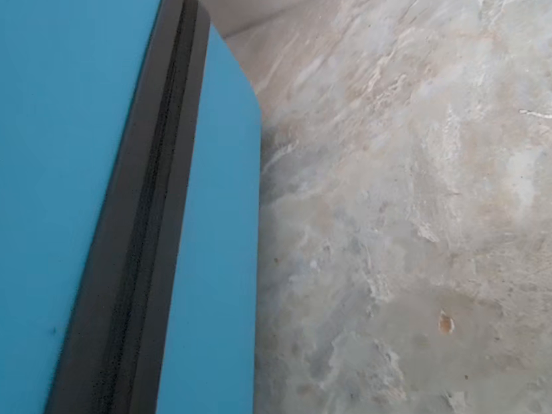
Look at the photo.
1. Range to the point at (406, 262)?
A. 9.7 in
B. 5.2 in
A
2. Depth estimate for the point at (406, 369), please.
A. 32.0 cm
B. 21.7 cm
B
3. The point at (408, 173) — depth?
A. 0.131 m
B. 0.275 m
B
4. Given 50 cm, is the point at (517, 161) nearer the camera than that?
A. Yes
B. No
A
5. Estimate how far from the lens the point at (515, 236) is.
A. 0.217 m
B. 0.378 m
A
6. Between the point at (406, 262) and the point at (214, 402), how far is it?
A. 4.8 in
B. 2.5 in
A
